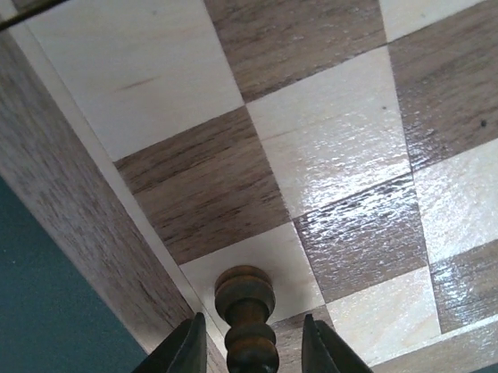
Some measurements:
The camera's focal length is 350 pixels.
Input: How far are you from the corner pawn? Measure from the fingertips. Answer in centimeters. Format: JSON
Output: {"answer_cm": 2.2}
